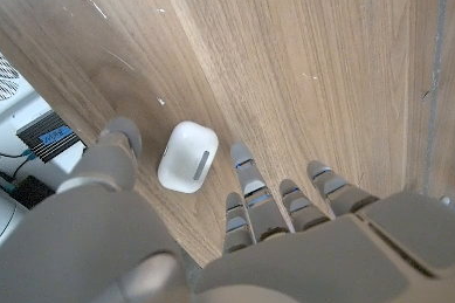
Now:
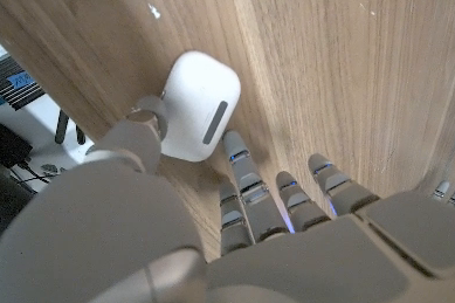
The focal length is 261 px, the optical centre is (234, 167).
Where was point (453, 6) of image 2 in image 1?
[384, 62]
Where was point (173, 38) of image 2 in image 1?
[173, 114]
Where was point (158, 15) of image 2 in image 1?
[163, 103]
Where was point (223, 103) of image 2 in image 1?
[206, 152]
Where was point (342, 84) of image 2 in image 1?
[301, 128]
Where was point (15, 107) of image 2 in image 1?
[45, 160]
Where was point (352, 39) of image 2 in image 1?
[302, 96]
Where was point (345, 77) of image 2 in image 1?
[303, 122]
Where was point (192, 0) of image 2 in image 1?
[183, 91]
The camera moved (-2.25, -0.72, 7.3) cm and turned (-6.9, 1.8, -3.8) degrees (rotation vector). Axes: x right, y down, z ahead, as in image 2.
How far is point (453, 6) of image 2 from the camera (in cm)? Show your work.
Same point in image 1: (384, 62)
Lens distortion: small, but non-square pixels can throw off triangulation
Depth by eye ≈ 26.5 cm
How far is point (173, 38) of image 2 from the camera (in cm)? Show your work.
Same point in image 1: (173, 114)
Lens distortion: small, but non-square pixels can throw off triangulation
Depth by eye ≈ 14.1 cm
